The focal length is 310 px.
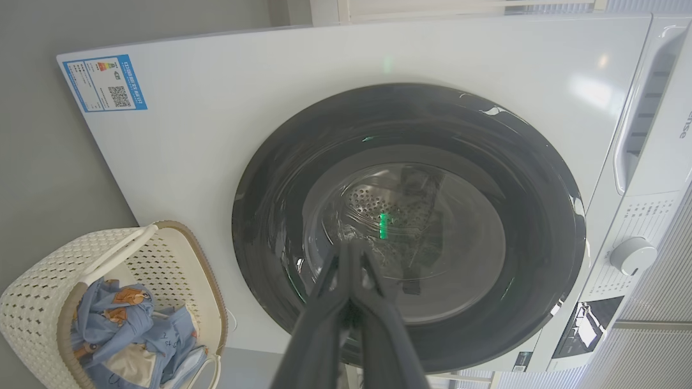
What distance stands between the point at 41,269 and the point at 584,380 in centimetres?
232.7

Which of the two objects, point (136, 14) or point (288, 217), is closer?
point (288, 217)

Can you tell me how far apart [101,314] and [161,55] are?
1.116 ft

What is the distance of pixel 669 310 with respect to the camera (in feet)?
4.430

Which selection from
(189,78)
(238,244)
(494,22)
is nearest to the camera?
(494,22)

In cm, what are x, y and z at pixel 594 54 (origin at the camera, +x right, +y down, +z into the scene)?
(24.2, -13.7, 28.9)

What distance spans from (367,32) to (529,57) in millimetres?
164

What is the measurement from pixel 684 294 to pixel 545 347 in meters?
1.431

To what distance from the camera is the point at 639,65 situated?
286 millimetres

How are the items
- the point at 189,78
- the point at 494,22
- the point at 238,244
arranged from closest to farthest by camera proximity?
the point at 494,22 → the point at 189,78 → the point at 238,244

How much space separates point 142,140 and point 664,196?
666 millimetres

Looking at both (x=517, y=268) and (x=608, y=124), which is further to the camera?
(x=517, y=268)

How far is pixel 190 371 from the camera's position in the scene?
0.505 metres

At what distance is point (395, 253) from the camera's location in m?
0.514

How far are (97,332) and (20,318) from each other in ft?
0.280

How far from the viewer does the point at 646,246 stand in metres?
0.376

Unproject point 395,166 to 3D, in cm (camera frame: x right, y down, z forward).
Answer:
(6.5, -3.7, 41.2)

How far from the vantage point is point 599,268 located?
417 mm

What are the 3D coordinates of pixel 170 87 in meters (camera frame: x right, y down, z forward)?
(-0.211, -0.129, 0.379)

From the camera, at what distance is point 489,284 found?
451 millimetres

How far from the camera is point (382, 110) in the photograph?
1.073 ft

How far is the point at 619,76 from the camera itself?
29.4 centimetres
